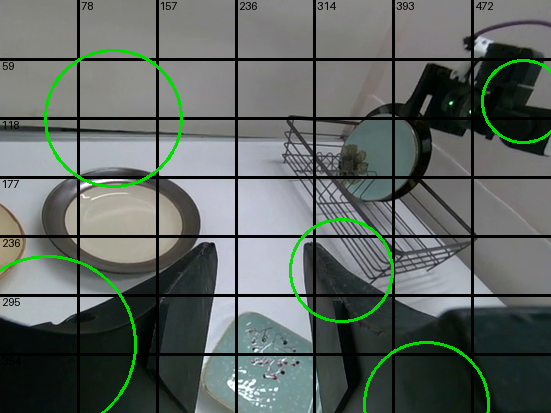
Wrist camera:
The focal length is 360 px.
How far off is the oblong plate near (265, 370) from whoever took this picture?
about 17.9 inches
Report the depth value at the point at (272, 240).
about 25.7 inches
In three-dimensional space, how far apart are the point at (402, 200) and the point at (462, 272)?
about 10.3 inches
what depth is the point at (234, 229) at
about 25.1 inches
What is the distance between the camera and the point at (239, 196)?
about 28.1 inches
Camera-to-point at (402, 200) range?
about 39.0 inches
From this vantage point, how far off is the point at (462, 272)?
about 31.3 inches
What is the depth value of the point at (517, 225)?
about 30.4 inches
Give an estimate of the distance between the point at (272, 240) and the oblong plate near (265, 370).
about 9.7 inches
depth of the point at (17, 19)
about 21.4 inches
